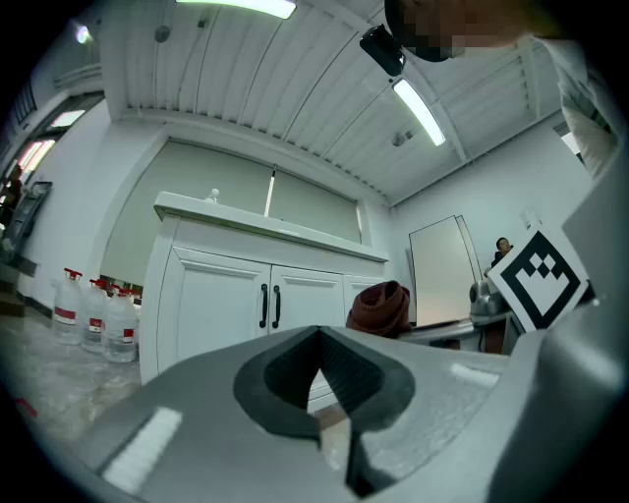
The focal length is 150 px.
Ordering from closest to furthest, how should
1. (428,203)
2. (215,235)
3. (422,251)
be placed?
(215,235) → (422,251) → (428,203)

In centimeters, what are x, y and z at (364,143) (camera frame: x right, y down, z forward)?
(78.2, -175.7, 202.5)

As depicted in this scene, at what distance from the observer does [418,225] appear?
2.671 m

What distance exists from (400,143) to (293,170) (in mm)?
1706

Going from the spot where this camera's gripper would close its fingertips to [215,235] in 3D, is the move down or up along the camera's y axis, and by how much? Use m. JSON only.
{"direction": "up", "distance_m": 0.103}

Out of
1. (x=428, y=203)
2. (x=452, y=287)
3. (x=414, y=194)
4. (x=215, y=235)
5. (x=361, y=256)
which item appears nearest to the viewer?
(x=215, y=235)

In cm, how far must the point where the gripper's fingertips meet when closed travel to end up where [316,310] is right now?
40.9

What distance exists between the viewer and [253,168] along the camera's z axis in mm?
1938

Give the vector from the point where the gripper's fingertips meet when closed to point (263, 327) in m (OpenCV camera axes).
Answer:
(-0.155, 0.161, 0.271)

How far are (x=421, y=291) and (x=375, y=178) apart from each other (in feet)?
7.470

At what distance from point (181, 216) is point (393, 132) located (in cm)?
276.4

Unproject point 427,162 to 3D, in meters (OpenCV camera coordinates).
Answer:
(2.106, -1.701, 2.164)

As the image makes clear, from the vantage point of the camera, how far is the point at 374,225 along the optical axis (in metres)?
2.714

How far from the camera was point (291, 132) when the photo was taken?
1.868 metres

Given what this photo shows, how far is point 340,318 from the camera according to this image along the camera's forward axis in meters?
0.530

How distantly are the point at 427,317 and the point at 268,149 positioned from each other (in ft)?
11.410

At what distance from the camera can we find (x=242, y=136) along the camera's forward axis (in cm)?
166.6

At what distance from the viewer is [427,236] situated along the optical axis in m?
2.251

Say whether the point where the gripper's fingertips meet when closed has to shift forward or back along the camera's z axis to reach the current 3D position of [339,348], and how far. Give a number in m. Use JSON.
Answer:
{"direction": "back", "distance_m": 0.028}

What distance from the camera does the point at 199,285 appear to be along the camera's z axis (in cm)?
32.5

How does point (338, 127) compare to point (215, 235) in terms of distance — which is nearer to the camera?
point (215, 235)

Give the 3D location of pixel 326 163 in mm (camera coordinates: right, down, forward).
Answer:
(194, -1563, 2376)

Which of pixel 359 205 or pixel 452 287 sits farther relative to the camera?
pixel 359 205

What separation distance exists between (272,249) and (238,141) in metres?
2.259

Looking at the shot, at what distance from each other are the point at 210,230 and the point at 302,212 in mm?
1861

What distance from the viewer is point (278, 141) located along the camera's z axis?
195.4 centimetres

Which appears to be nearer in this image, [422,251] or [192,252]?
[192,252]
